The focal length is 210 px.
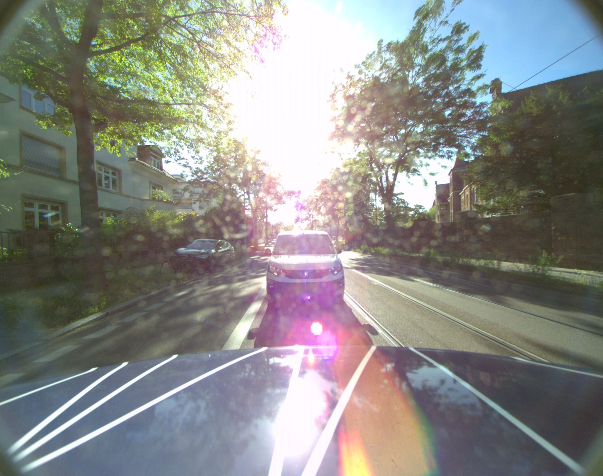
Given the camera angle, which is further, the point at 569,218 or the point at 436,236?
the point at 436,236

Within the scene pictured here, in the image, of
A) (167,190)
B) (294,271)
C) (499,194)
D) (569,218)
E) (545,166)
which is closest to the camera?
(294,271)

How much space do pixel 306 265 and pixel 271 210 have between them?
141ft

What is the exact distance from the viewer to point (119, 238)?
33.0 ft

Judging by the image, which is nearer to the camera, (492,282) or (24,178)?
(492,282)

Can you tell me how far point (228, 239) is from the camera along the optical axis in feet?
88.7

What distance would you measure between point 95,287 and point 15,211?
10196mm

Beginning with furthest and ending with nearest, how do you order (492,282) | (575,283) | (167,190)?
(167,190)
(492,282)
(575,283)

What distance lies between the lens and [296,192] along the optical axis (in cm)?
3776

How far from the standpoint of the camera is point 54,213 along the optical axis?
1198cm

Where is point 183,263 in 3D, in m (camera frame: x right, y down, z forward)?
(-5.32, 1.04, 9.47)

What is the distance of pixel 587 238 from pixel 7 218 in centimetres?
2395

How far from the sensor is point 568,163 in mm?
9970

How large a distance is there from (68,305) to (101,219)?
1371cm

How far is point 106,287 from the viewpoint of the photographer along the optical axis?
5838 mm

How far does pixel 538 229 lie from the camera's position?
893 cm

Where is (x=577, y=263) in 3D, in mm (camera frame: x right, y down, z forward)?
(9992, 829, 7715)

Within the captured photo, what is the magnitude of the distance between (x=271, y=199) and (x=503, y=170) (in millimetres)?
32688

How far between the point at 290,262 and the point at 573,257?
1062cm

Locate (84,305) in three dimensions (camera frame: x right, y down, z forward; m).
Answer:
(-5.00, 1.50, 4.85)

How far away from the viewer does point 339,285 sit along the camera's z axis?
4.42 metres

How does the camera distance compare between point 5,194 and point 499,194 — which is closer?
point 5,194

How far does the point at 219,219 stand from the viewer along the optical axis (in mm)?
26757
